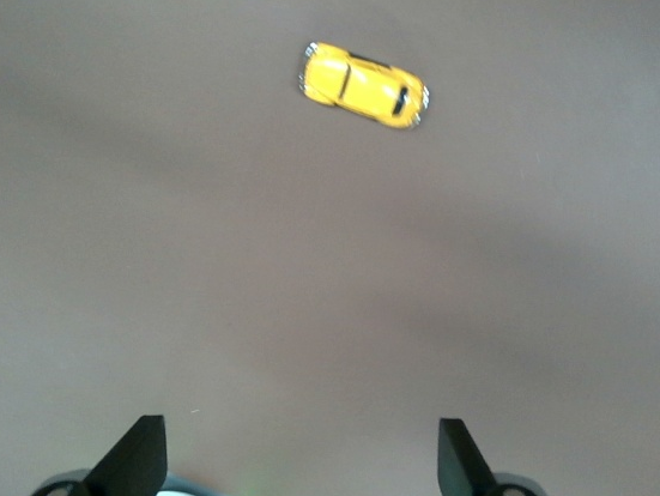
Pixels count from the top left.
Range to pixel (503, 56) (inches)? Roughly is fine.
The camera is 16 inches from pixel (503, 56).

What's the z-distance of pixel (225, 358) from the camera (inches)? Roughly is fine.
Close to 21 inches.

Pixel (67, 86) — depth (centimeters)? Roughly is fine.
44 centimeters, roughly.

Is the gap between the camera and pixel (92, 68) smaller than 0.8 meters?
yes

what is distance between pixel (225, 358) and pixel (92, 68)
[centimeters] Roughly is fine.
About 33 centimeters apart.

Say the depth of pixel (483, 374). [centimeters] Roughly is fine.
It's roughly 52 centimeters from the lens.

